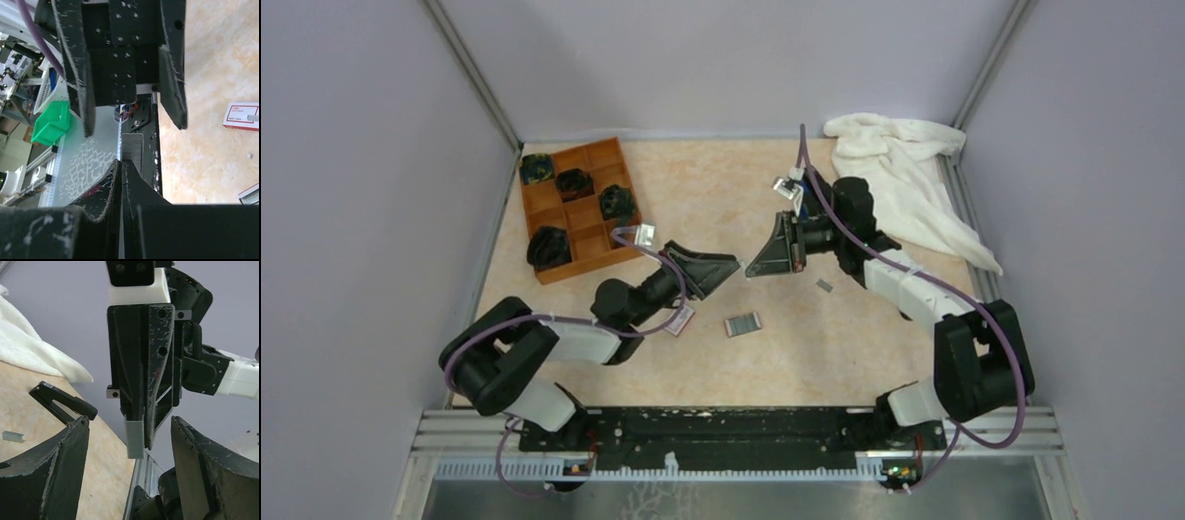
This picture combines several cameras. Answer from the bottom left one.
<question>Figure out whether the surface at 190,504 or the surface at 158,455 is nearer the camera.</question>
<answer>surface at 190,504</answer>
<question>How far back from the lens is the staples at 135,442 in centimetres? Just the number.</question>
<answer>16.9</answer>
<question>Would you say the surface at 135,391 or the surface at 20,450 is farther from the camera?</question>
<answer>surface at 20,450</answer>
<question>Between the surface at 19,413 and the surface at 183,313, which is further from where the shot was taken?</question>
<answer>surface at 19,413</answer>
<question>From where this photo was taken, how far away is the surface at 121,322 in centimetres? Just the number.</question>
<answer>20.4</answer>
